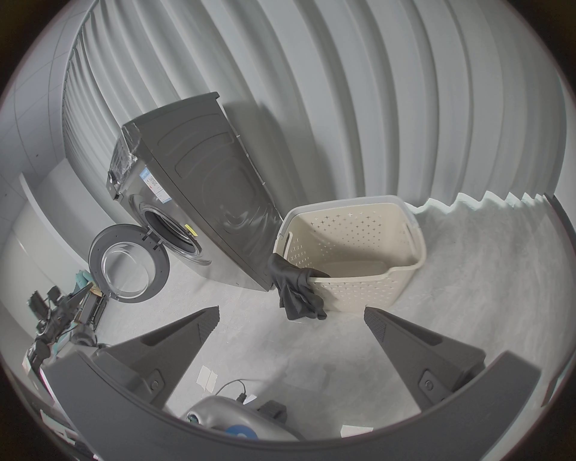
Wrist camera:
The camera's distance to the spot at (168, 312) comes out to 901mm.
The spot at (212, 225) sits 474mm from the camera.
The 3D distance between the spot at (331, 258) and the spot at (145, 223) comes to 967mm.
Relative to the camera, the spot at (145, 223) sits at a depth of 625mm.
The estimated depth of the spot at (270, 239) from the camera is 777mm.
